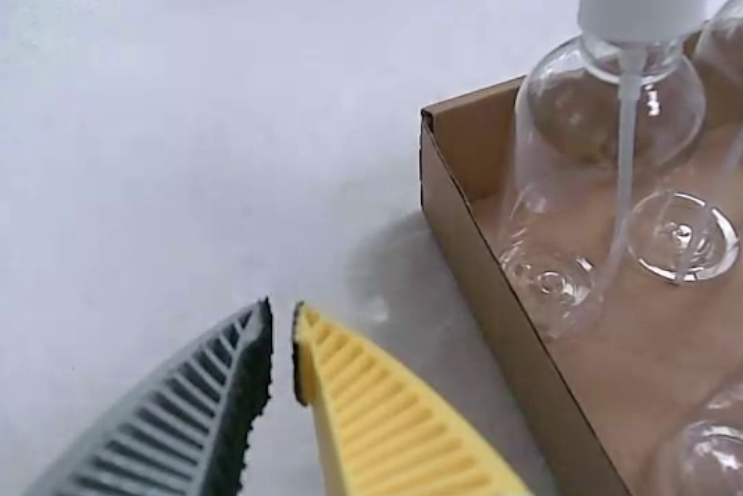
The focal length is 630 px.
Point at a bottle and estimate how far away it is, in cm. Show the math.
Location: (613, 104)
Endpoints: (530, 74), (695, 140)
Size in pixels = √((695 - 530)² + (140 - 74)²) = 178 px
Actual size ≈ 4.0 cm
Depth = focal length · actual size / size in pixels = 630 · 4.0 / 178 = 14.2 cm
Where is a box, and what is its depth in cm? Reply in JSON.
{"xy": [606, 392], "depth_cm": 20.0}
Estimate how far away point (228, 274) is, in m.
0.236
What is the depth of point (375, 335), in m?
0.214
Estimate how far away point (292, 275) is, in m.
0.232
